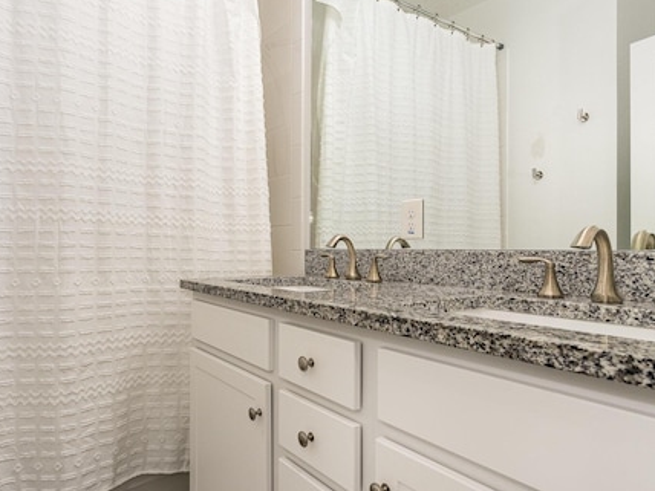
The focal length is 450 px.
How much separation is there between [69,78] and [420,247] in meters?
1.13

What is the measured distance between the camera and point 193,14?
4.87ft

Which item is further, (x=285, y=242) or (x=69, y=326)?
(x=285, y=242)

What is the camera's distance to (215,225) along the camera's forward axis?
1.54 metres

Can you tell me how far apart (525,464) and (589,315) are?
406 mm

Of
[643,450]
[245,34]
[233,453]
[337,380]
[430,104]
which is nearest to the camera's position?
[643,450]

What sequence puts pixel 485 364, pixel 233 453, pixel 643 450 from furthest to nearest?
pixel 233 453 > pixel 485 364 > pixel 643 450

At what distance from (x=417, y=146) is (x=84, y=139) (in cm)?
99

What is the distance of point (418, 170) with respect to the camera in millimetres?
1390

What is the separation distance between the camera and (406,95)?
1.44 meters

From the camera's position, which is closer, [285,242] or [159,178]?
[159,178]

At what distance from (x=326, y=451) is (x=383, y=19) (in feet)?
4.38

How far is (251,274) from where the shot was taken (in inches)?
64.8

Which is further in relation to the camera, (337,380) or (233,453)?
(233,453)

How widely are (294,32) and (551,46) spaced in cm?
103

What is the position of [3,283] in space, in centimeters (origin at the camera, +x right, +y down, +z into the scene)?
(-87, 10, 114)

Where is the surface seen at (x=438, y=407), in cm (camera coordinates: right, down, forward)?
(15, 22, 63)

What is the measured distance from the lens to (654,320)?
2.51 feet

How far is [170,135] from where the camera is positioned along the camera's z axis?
1.43m

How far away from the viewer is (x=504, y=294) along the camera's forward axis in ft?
3.50

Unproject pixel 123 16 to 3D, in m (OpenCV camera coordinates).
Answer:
(-0.63, -0.71, 1.33)

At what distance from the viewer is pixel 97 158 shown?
4.20ft

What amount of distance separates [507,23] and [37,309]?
1450 mm
